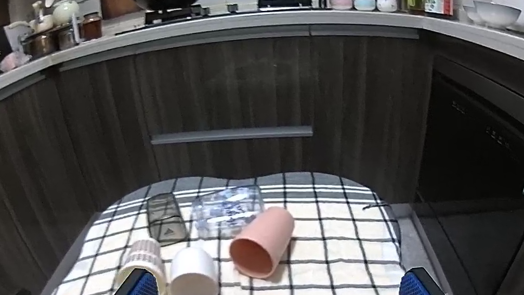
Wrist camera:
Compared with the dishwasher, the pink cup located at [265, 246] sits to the left in the photo.
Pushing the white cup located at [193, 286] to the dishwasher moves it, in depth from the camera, farther
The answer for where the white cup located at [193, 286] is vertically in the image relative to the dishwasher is down.
